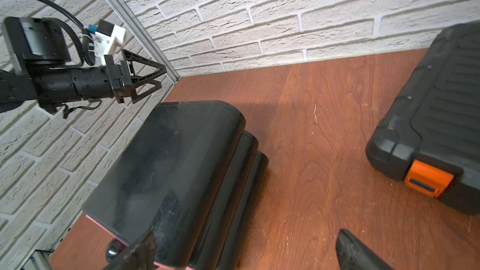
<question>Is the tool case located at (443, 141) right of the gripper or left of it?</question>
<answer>right</answer>
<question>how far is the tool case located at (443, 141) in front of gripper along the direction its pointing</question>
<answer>about 5.2 in</answer>
